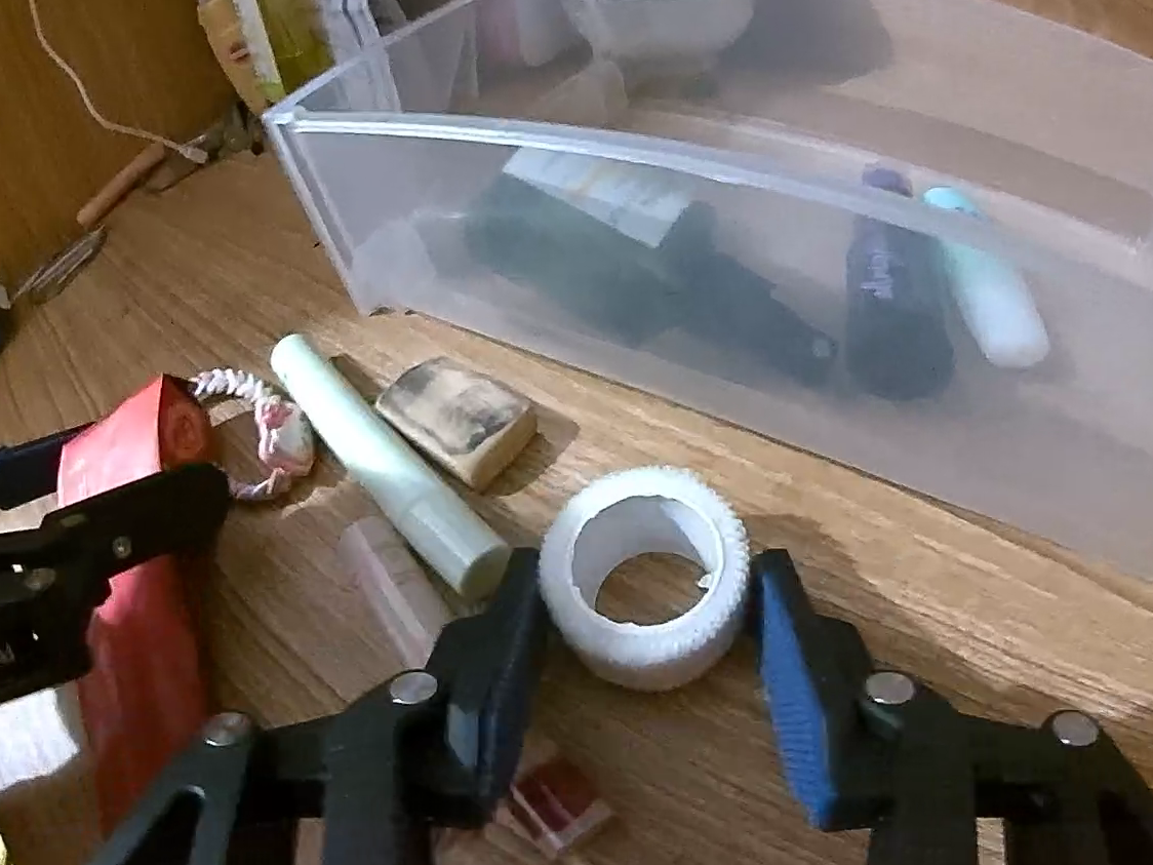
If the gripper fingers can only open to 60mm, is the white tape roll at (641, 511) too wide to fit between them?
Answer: No.
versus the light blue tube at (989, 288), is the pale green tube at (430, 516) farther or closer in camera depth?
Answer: Farther.
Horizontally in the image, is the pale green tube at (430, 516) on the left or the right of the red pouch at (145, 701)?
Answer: Right.
